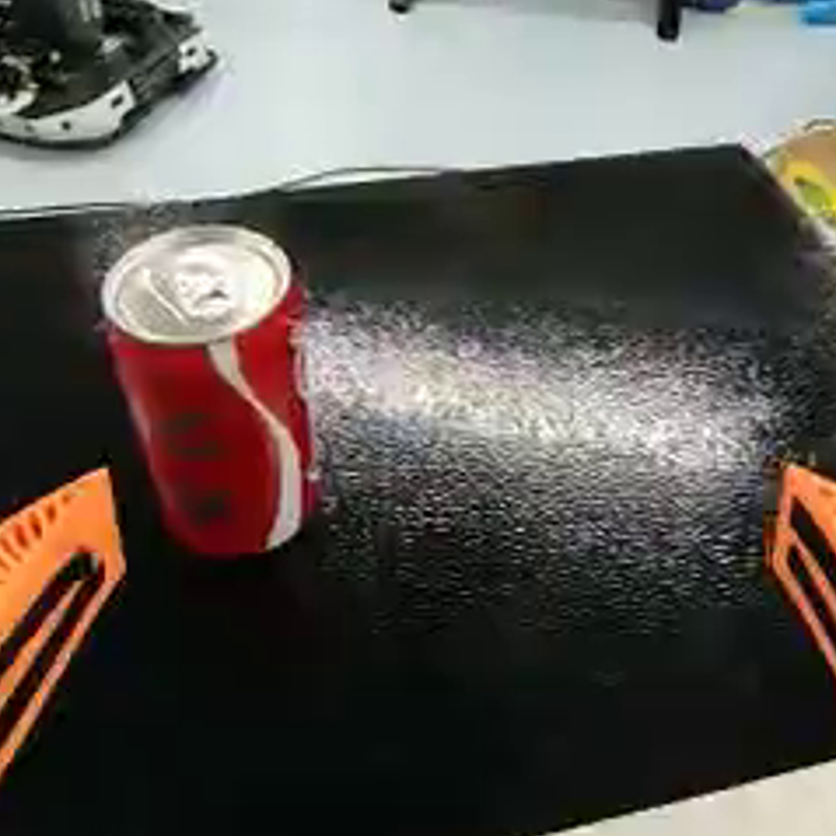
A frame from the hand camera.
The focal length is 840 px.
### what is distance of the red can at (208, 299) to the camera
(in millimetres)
Estimated at 252 millimetres.

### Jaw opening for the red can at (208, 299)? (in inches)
About 2.1 inches.

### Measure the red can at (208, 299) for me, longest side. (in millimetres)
Looks like 114 millimetres.

